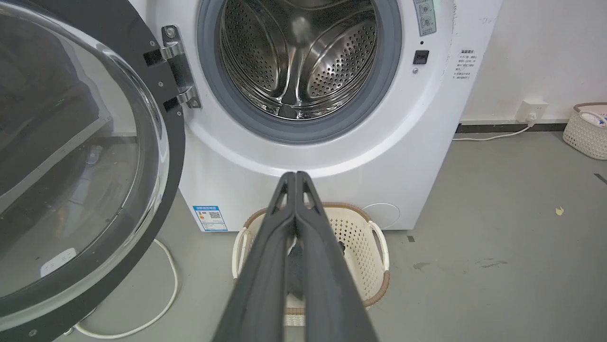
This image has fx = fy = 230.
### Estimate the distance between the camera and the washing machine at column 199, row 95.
429 millimeters

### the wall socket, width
103 millimeters

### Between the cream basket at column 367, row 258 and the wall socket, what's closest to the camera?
the cream basket

